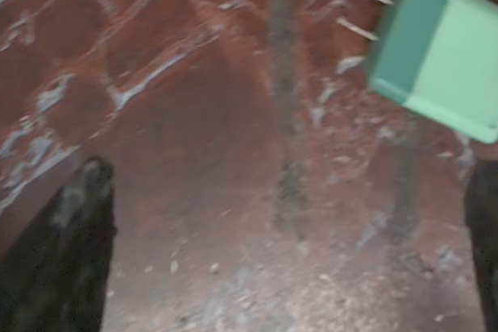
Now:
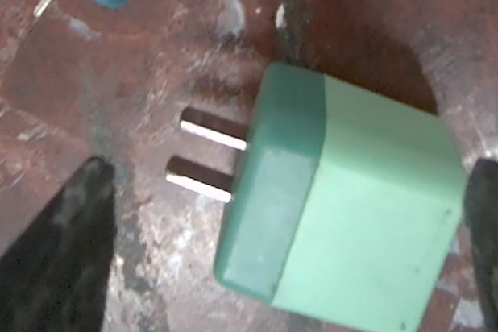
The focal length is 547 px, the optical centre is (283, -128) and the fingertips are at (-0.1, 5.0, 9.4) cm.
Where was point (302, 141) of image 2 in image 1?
out of view
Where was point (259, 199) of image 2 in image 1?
[402, 30]
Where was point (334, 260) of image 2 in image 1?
[451, 71]
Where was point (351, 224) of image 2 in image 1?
[464, 45]
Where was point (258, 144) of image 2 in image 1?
out of view
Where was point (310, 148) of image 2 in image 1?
out of view
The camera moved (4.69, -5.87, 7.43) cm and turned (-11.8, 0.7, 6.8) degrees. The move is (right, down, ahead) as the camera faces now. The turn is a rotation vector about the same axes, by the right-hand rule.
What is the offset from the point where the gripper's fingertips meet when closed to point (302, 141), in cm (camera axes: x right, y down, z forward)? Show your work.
Same point in image 1: out of view, so can't triangulate
Estimated depth: about 11.1 cm
Right of the camera: about 0.4 cm
Down from the camera: about 5.1 cm
Offset = (right, down, depth) - fingertips = (0.4, 5.1, 11.1) - (-0.1, 5.0, 9.4) = (0.5, 0.1, 1.7) cm
If I closed now, would that point be between the fingertips? maybe
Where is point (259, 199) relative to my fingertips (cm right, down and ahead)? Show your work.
Same point in image 1: (402, 30)
Lens distortion: small
Without the rotation = (402, 30) rotated by (11.8, -0.7, -6.8) degrees = (402, -101)
Shift in y = -101 - 199 = -300 px
Pixels from centre = -101 - (-128) = 27 px
Depth = (focal length * move down - pixels from centre * move ahead) / shift = (547 * (-5.87) - 27 * 7.43) / (-300) = (-3210.89 - 200.61) / (-300) = -3411.5 / (-300) = 11.4 cm
Right of the camera: about -0.5 cm
Down from the camera: about 6.4 cm
Offset = (right, down, depth) - fingertips = (-0.5, 6.4, 11.4) - (-0.1, 5.0, 9.4) = (-0.4, 1.4, 2.0) cm
If I closed now, would that point be between the fingertips? no
